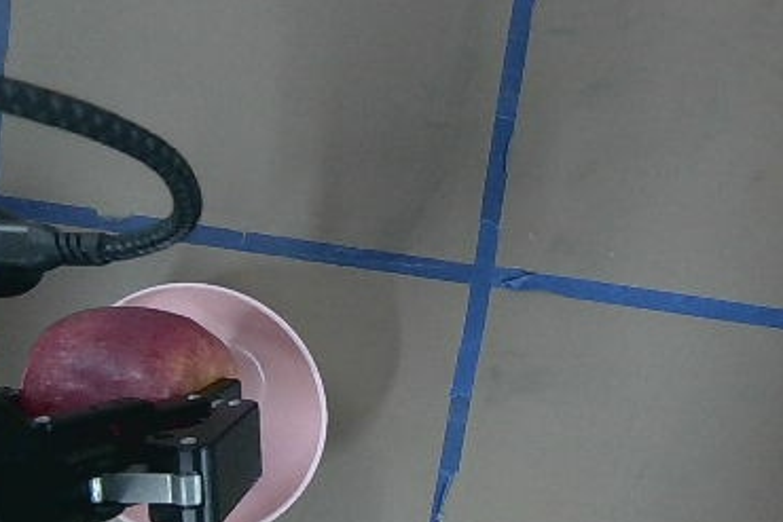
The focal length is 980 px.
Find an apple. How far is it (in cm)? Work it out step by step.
Location: (106, 353)
Endpoints: (28, 367), (220, 341)
Size in pixels = √((220 - 28)² + (367 - 341)²) = 194 px
Physical size ≈ 7.0 cm
Distance from the camera = focal length · physical size / size in pixels = 980 · 7.0 / 194 = 35.4 cm
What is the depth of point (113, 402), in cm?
31.5
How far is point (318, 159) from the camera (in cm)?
46.7
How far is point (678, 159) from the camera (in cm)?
46.7
